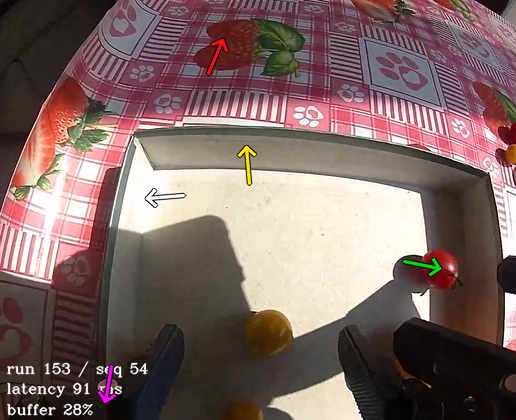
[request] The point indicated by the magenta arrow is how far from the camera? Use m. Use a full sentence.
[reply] Seen from the camera, the point indicated by the magenta arrow lies at a depth of 0.061 m.
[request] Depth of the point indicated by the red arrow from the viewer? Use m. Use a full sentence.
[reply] The distance between the lens and the point indicated by the red arrow is 0.213 m.
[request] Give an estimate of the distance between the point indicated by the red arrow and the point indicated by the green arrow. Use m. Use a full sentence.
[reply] A string stretched from the point indicated by the red arrow to the point indicated by the green arrow would measure 0.232 m.
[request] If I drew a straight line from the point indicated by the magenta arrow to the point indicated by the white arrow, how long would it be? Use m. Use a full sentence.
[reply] The distance from the point indicated by the magenta arrow to the point indicated by the white arrow is 0.122 m.
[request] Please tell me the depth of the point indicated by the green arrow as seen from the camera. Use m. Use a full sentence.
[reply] Relative to the camera, the point indicated by the green arrow sits at a depth of 0.131 m.
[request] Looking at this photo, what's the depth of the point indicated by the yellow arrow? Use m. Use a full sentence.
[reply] The z-distance from the camera to the point indicated by the yellow arrow is 0.151 m.
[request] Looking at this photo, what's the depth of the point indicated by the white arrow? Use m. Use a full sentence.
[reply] Measured from the camera, the point indicated by the white arrow is 0.164 m away.
